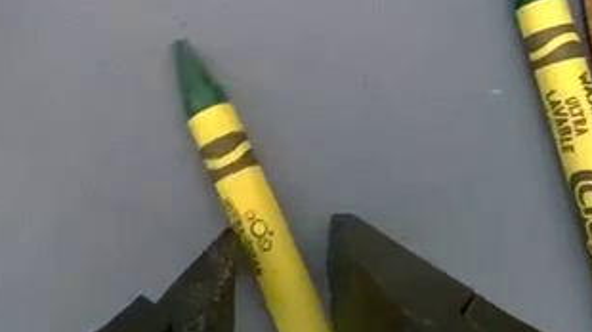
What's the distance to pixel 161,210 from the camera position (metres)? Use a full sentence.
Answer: From where the picture was taken, pixel 161,210 is about 0.106m away.
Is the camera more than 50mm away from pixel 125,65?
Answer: yes
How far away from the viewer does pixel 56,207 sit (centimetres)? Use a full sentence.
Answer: Pixel 56,207 has a depth from the camera of 10.3cm.
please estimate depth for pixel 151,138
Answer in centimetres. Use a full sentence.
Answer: Seen from the camera, pixel 151,138 lies at a depth of 10.7cm.
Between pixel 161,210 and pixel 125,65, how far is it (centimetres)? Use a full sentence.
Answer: Pixel 125,65 and pixel 161,210 sit about 2.7cm from each other.
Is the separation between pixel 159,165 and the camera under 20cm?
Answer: yes
